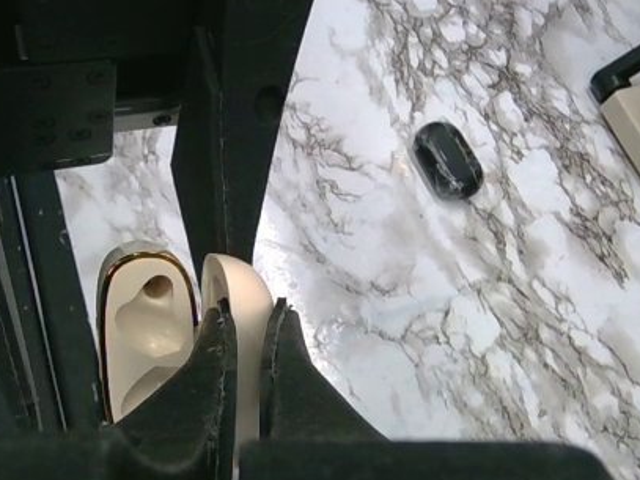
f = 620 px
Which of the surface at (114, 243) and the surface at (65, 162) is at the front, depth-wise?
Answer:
The surface at (65, 162).
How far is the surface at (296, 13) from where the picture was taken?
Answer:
5in.
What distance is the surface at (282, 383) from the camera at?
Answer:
4in.
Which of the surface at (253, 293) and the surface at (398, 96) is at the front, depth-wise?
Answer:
The surface at (253, 293).
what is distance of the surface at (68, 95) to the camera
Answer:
6in.
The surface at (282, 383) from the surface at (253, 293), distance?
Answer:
2in.
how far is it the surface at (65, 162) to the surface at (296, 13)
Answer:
4in.
